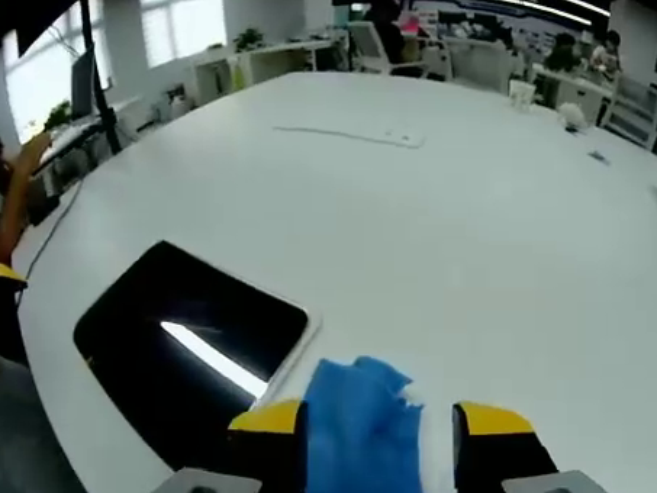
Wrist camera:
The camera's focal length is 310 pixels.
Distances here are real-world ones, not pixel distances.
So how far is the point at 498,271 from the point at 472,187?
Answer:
151mm
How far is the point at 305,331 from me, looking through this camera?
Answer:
220mm
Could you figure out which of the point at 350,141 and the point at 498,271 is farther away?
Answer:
the point at 350,141
